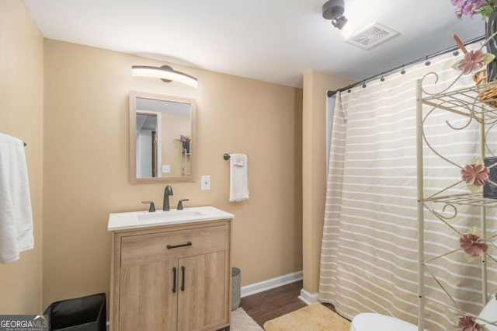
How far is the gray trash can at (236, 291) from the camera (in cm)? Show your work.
Edge pixels: (236, 267), (236, 309)
Real span ≈ 38.2 cm
Span in pixels = 309 - 267 = 42 px
Focal length ≈ 250 px
Depth = focal length · real span / span in pixels = 250 · 38.2 / 42 = 227.4 cm
